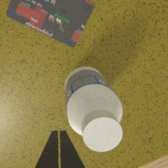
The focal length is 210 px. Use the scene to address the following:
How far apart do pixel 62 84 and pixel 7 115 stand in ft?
0.274

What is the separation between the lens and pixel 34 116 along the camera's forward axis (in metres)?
0.270

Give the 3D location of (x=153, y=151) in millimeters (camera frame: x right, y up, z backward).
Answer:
(98, -96, -309)

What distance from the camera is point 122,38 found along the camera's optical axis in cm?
25.0

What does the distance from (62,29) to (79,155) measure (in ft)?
0.573

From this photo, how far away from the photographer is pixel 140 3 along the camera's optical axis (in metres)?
0.240

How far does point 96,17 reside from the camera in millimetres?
239

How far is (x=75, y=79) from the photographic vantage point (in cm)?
22.3

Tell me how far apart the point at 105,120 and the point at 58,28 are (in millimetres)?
130

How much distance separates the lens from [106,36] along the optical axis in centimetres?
24.7

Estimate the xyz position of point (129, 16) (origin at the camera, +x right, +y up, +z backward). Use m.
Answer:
(0.051, 0.077, -0.243)

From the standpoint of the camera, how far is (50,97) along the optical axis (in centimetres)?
26.4

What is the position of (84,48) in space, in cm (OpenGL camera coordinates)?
(0.0, 4.2, -24.9)

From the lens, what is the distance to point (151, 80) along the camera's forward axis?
0.894 feet

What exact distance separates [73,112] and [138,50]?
12.5 cm

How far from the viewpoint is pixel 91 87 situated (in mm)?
187
